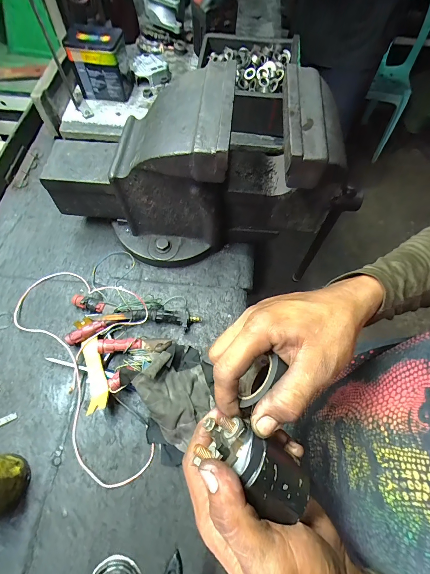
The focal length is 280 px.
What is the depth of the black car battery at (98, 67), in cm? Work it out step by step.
Opposite edges: (97, 24), (97, 99)
Physical size ≈ 19.3 cm
Size in pixels = 99 − 24 = 75 px
Distance = focal length × physical size ÷ size in pixels = 280 × 19.3 ÷ 75 = 72.1 cm
